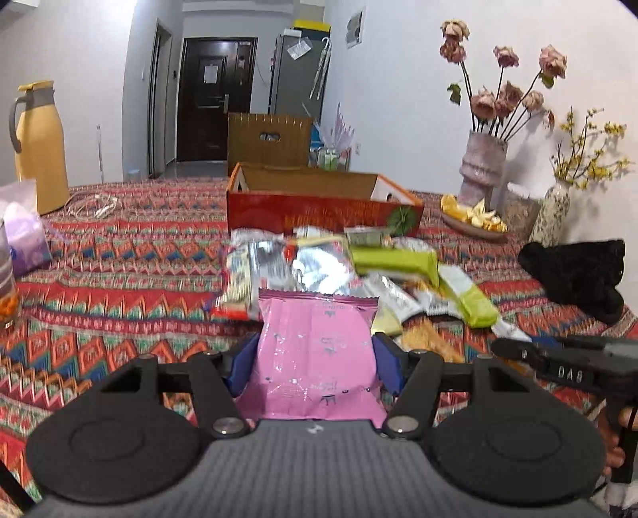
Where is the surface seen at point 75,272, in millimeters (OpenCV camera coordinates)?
(-323, 9, 301)

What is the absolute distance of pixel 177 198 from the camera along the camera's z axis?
0.58m

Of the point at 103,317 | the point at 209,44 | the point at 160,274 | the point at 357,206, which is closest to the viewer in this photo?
the point at 103,317

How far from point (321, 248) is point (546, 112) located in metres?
0.79

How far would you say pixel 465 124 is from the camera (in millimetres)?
966

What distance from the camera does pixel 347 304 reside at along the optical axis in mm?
162

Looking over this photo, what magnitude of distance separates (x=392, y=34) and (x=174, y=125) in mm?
3842

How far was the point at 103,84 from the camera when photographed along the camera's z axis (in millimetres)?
1802

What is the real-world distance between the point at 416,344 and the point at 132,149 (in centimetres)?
323.3

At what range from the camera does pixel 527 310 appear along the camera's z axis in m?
0.36

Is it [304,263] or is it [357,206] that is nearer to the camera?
[304,263]

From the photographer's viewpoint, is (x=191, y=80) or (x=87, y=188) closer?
(x=87, y=188)

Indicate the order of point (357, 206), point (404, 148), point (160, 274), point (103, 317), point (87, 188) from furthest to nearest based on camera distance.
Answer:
1. point (404, 148)
2. point (87, 188)
3. point (357, 206)
4. point (160, 274)
5. point (103, 317)

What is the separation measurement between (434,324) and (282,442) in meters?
0.30

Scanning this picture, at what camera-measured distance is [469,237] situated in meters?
0.58

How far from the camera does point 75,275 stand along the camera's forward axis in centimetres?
29.6

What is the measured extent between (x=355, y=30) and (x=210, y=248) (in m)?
2.36

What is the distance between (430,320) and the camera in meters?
0.32

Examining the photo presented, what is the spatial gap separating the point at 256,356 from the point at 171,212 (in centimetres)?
47.4

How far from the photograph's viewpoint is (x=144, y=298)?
289 mm

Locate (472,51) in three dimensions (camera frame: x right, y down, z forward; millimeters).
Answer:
(592, -819, 804)

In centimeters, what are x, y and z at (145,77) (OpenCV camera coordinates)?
(-191.0, -209.2, 241.3)
